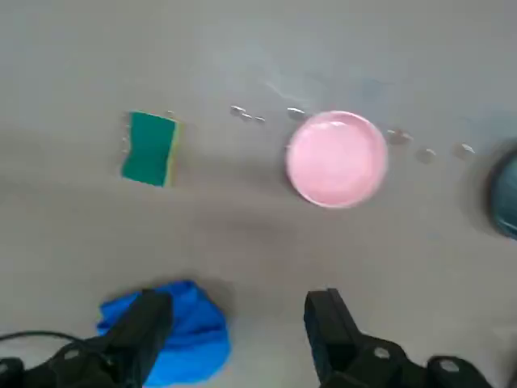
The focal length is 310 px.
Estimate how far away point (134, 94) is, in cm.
46.9
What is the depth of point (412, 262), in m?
0.530
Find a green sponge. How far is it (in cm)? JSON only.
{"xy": [149, 165], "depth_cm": 47.9}
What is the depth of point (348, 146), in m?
0.466
